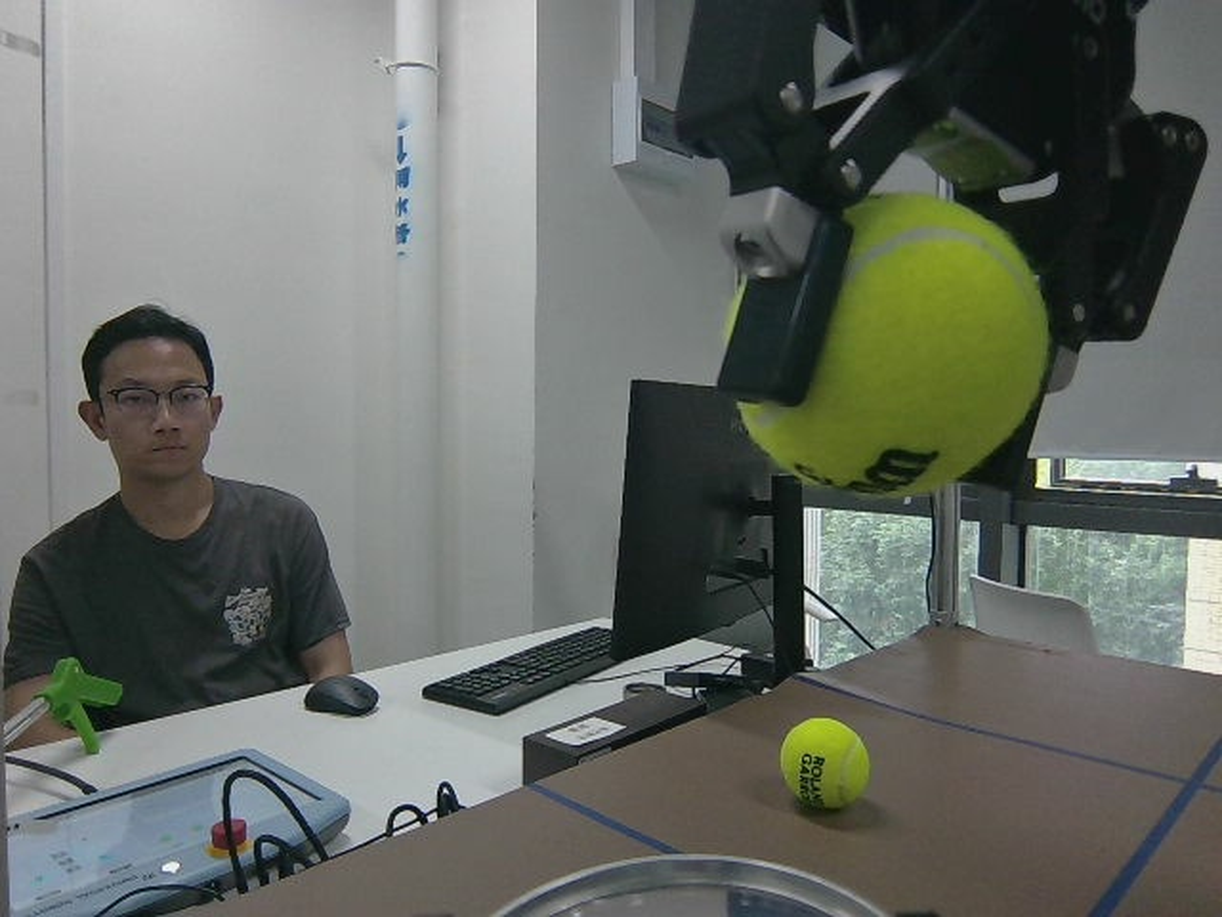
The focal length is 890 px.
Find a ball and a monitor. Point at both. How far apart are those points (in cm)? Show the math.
Ball: pixel (930, 363), depth: about 16.8 cm
Monitor: pixel (711, 514), depth: about 112.6 cm
Offset in the image plane: about 10.8 cm
Depth offset = 112.6 - 16.8 = 95.8 cm
Straight-line distance = sqrt(offset in the image plane^2 + depth offset^2) = sqrt(10.8^2 + 95.8^2) = 96.4 cm
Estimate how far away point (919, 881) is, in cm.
58.7
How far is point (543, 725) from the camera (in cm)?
115.7
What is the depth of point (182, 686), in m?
1.353
